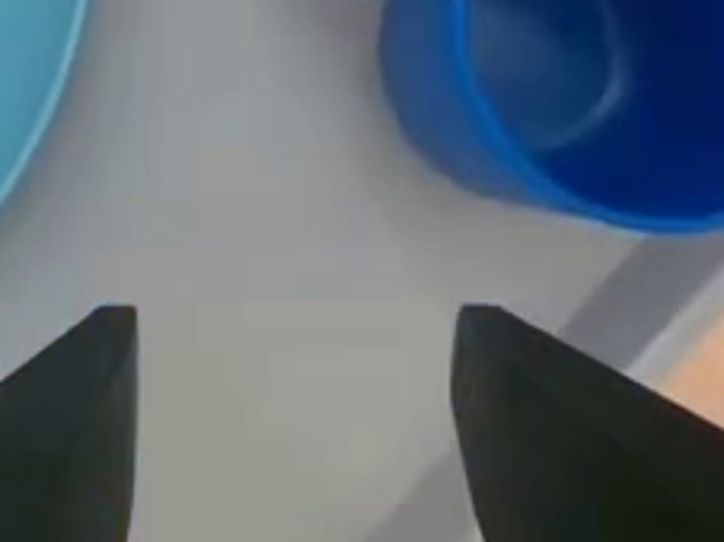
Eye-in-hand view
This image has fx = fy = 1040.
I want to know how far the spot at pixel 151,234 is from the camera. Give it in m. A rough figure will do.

About 0.28 metres

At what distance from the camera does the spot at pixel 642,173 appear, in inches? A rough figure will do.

About 10 inches

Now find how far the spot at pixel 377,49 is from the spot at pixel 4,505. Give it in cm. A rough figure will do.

About 24 centimetres

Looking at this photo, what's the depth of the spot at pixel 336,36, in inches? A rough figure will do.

About 11 inches

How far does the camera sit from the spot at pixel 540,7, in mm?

About 289 millimetres

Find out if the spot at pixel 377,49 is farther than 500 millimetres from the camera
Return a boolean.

False

